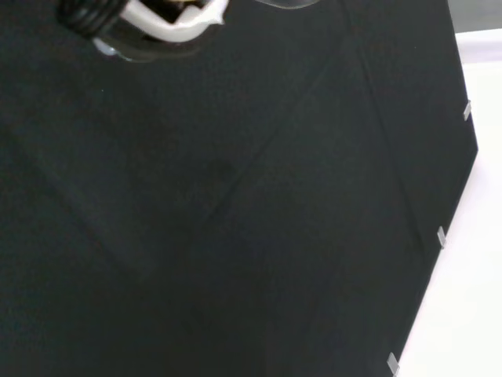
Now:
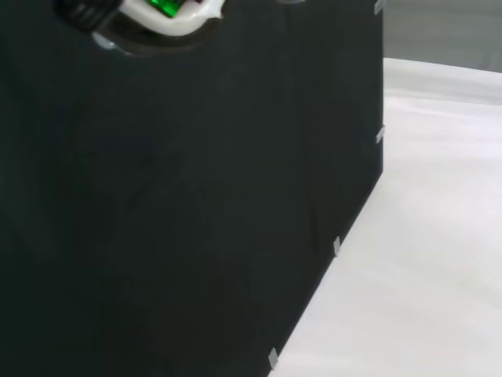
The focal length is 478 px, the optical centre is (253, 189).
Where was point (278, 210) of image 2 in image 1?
[368, 206]
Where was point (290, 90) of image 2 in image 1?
[359, 80]
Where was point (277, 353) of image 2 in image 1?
[396, 359]
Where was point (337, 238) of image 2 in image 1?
[440, 228]
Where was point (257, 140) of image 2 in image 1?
[333, 136]
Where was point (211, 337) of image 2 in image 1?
[322, 346]
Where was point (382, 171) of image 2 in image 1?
[477, 149]
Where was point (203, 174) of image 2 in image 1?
[284, 179]
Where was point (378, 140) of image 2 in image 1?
[466, 117]
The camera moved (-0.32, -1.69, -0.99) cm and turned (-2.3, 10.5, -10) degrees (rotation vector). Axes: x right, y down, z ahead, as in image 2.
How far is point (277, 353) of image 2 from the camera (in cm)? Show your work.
Same point in image 1: (396, 359)
Lens distortion: small
With the camera's turn undone = (396, 359) rotated by (2.3, -10.5, 10) degrees = (275, 347)
Parallax in y = 347 - 353 = -6 px, too small to triangulate
Depth ~ 82.3 cm
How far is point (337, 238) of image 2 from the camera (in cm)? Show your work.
Same point in image 1: (440, 228)
Lens distortion: small
With the camera's turn undone = (440, 228) rotated by (2.3, -10.5, 10) degrees = (337, 230)
Parallax in y = 230 - 238 = -8 px, too small to triangulate
Depth ~ 96.3 cm
